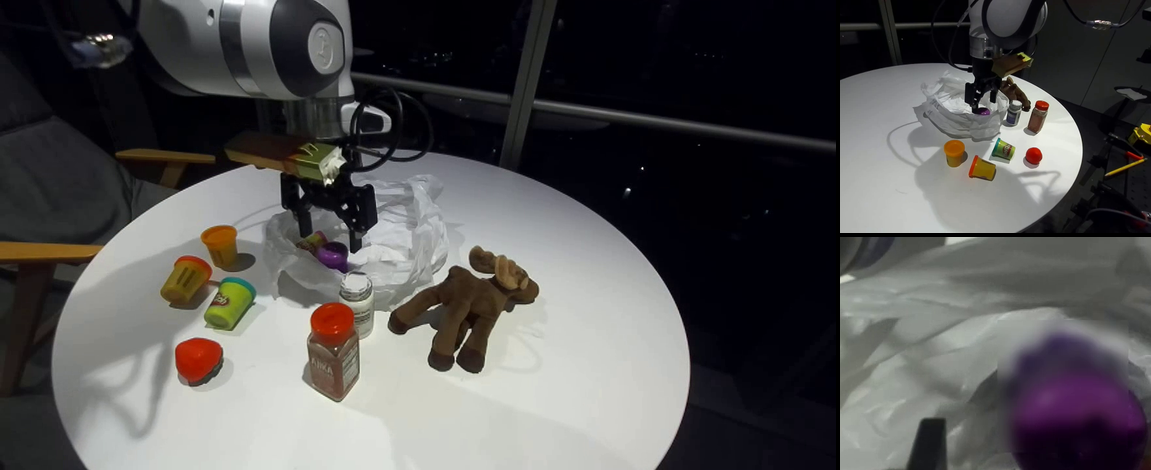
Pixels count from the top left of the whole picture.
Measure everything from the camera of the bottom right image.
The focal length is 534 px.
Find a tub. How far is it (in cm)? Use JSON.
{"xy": [1078, 437], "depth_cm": 17.0}
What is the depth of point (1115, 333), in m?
0.216
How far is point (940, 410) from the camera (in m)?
0.206
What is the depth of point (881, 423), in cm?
20.1
